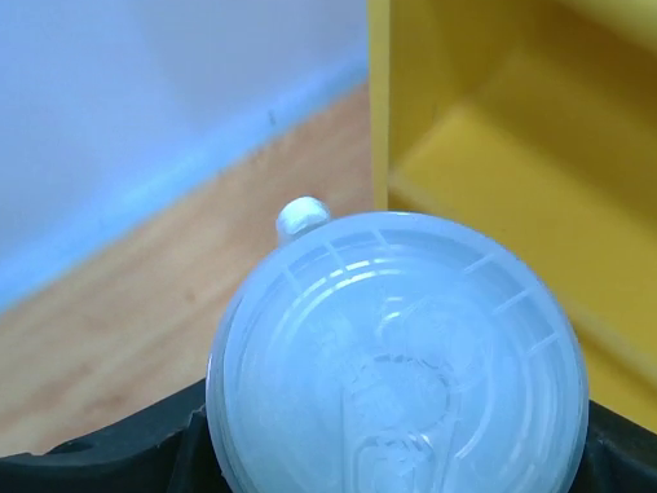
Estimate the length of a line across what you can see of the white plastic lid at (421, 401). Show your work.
Actual span ≈ 6.6 cm
Endpoints: (208, 388), (586, 412)
Span in the image = sqrt((586 - 208)^2 + (412 - 388)^2) = 379 px
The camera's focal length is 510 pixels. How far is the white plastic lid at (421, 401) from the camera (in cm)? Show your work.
Distance = focal length * actual span / span in the image = 510 * 6.6 / 379 = 8.9 cm
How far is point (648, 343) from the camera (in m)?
0.253
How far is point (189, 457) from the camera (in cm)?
7.6
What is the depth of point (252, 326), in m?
0.088
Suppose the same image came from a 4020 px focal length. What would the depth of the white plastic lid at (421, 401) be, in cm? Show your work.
Distance = focal length * actual span / span in the image = 4020 * 6.6 / 379 = 70.0 cm
